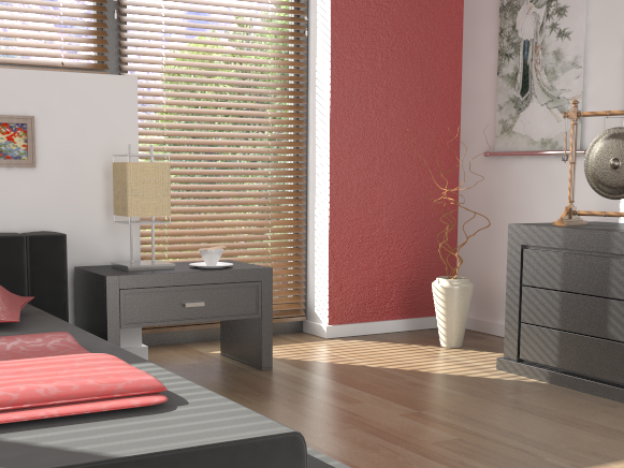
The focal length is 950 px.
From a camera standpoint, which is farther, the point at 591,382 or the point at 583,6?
the point at 583,6

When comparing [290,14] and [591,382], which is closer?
[591,382]

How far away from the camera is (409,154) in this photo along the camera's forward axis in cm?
486

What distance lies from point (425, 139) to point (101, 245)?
181cm

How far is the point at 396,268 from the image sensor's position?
4860mm

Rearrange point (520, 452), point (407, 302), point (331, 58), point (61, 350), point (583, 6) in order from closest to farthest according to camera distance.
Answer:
point (61, 350) < point (520, 452) < point (583, 6) < point (331, 58) < point (407, 302)

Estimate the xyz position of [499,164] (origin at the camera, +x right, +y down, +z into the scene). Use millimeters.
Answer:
(931, -341, 4757)

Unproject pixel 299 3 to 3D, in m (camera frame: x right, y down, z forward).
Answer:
(-0.06, -1.11, 4.70)

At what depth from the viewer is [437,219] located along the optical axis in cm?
498

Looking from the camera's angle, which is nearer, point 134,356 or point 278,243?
point 134,356

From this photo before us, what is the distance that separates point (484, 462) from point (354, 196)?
2.23 metres

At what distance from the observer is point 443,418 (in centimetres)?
314

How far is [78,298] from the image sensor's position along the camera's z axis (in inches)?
151

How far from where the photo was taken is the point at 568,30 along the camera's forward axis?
14.2 ft

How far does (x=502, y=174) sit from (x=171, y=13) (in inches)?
69.4

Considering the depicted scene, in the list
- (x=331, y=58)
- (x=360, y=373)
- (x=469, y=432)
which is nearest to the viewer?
(x=469, y=432)

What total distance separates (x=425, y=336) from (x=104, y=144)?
1847mm

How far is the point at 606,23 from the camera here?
4165mm

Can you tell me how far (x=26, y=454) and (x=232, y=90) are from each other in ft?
10.1

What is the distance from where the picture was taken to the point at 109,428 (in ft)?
6.00

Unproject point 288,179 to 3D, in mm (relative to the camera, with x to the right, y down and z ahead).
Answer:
(-117, -265, 4718)

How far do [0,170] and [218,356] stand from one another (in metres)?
1.21

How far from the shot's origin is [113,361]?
225 cm
